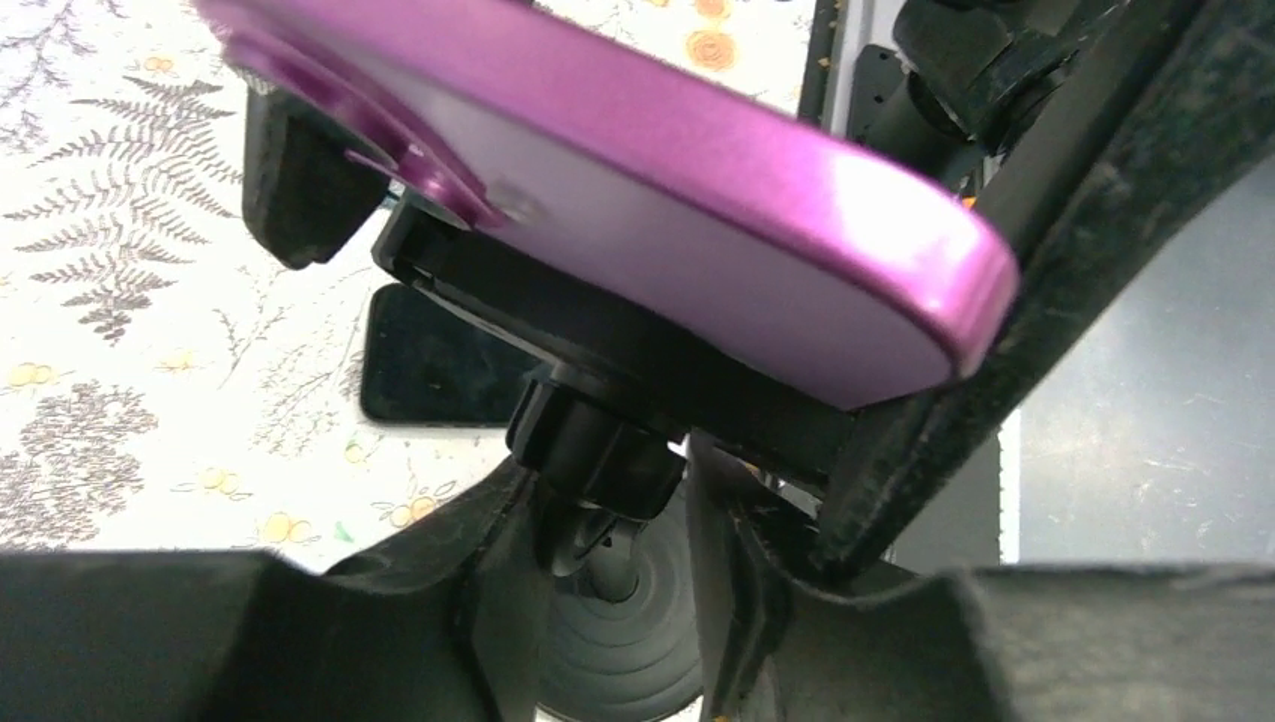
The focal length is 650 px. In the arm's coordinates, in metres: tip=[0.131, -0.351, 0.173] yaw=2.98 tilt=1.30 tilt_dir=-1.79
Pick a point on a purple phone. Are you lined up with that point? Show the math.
Purple phone: pixel (671, 191)
Where the gripper would land if it went straight down: (575, 550)
Gap right in the image ≈ -0.015 m (measured parallel to the ground, though from here the point appears right of the landing spot)
Gap up in the image ≈ -0.016 m (measured parallel to the ground, though from here the point appears above the landing spot)
Image right, in the arm's axes = (cos(yaw), sin(yaw)) = (cos(2.98), sin(2.98)) = (-0.987, 0.161)
Image up, in the arm's axes = (-sin(yaw), cos(yaw)) = (-0.161, -0.987)
Move = gap right × image right + gap up × image up = -0.015 × (-0.987, 0.161) + (-0.016) × (-0.161, -0.987) = (0.017, 0.013) m
Goal = tip + move = (0.131, -0.351) + (0.017, 0.013) = (0.148, -0.338) m
Distance to move = √(0.017² + 0.013²) = 0.021 m
Lined up (within 0.02 m)? 0.021 ≥ 0.02, so no
